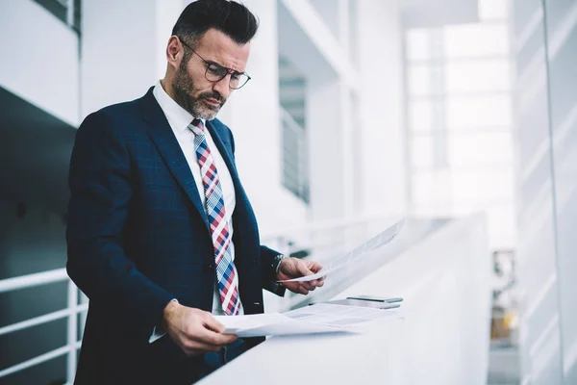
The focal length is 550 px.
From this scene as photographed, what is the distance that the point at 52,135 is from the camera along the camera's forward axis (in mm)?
2654

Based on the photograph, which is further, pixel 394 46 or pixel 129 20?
pixel 394 46

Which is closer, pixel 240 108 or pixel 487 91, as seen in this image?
pixel 240 108

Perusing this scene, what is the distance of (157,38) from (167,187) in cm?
142

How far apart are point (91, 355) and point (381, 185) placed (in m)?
7.55

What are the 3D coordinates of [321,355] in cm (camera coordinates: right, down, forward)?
(4, 21, 72)

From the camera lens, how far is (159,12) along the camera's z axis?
2264 millimetres

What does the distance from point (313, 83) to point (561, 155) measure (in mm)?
4205

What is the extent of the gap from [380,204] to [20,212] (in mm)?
5816

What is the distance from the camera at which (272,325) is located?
78 centimetres

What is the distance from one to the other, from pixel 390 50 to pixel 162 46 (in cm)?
764

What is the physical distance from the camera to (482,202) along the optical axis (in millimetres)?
11578

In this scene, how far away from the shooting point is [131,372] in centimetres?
100

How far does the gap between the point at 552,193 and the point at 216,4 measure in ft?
4.97

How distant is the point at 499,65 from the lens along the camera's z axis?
1137cm

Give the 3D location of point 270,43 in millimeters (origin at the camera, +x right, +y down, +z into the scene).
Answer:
(-115, -964, 3561)

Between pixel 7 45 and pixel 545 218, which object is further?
pixel 545 218

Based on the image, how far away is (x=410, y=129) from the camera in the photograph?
10812mm

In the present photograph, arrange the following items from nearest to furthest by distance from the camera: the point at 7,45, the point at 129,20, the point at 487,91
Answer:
the point at 7,45 → the point at 129,20 → the point at 487,91

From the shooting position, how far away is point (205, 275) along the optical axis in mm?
1055

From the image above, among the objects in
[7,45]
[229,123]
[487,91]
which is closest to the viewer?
[7,45]

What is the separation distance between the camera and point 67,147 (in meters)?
2.87

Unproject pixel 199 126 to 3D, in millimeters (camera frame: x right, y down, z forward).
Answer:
(-189, -140, 1166)
